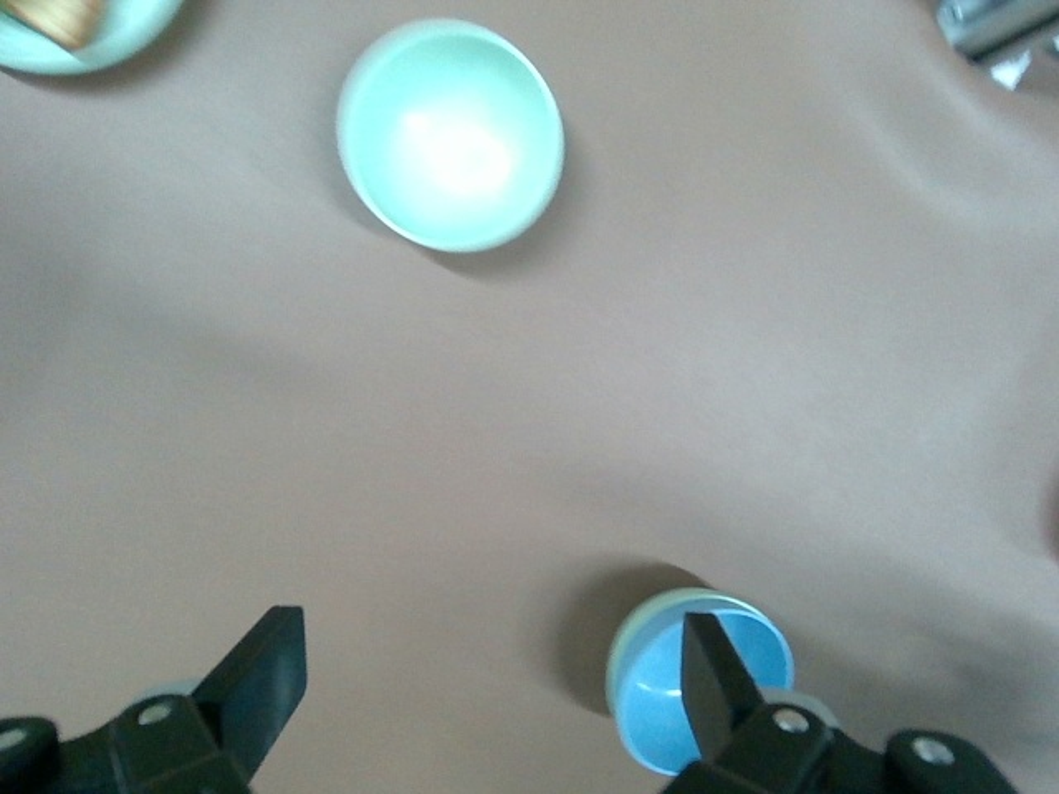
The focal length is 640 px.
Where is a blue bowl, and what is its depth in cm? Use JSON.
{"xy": [646, 702], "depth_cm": 45.9}
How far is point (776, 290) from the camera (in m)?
0.484
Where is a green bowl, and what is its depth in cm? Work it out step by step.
Location: (450, 124)
Edge pixels: (374, 212), (526, 60)
Apparent size = sqrt((526 - 374)^2 + (212 - 60)^2) = 215 px
True size: about 13.4 cm
Distance from the camera = focal length * true size / apparent size = 640 * 13.4 / 215 = 39.9 cm
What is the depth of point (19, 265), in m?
0.437
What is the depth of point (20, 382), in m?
0.447
